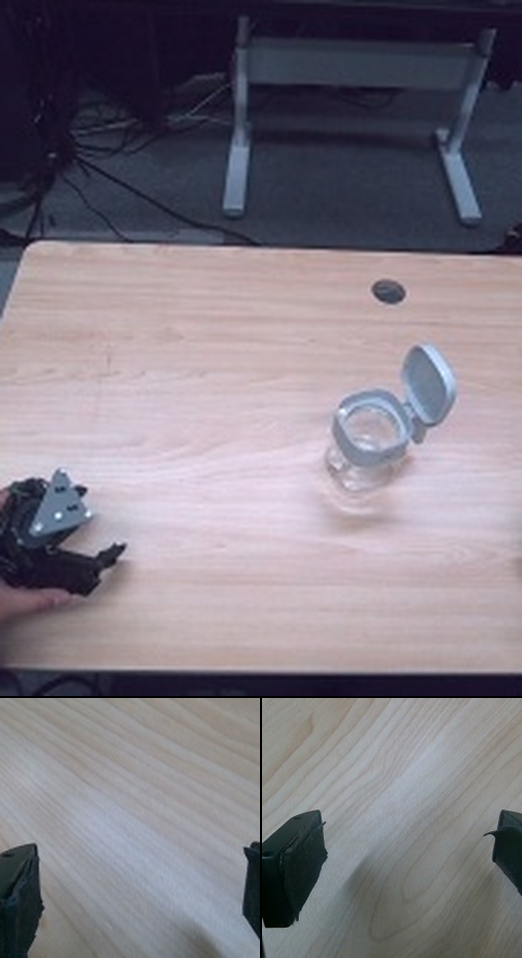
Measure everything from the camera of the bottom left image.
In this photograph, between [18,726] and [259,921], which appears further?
[18,726]

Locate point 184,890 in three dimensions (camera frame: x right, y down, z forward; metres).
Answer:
(0.020, 0.023, 0.128)

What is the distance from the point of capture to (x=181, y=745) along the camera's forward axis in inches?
6.65

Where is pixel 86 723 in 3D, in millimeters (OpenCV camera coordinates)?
(-21, -51, 172)

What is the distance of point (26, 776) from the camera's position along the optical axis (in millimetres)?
151

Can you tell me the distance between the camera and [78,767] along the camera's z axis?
0.514 ft

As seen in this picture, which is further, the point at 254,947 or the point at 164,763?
the point at 164,763

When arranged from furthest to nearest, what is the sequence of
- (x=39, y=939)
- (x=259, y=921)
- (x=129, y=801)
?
1. (x=129, y=801)
2. (x=39, y=939)
3. (x=259, y=921)

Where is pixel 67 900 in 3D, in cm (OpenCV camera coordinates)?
(-2.2, 2.6, 12.3)

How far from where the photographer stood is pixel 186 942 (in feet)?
0.388

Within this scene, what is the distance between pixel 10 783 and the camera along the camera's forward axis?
0.488 ft

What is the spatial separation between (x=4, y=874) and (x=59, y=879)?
0.163ft

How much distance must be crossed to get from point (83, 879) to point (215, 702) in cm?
12.1

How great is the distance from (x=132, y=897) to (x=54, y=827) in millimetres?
42

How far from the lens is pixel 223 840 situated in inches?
5.59

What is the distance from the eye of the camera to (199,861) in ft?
0.445

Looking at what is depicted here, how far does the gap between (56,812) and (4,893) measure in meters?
0.075

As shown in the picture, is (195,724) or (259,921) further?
(195,724)

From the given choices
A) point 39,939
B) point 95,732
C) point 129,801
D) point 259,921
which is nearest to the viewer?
point 259,921

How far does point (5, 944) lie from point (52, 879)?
59 millimetres

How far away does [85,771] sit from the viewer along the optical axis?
0.155m

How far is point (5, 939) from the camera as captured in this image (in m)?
0.068

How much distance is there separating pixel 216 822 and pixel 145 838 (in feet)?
0.102
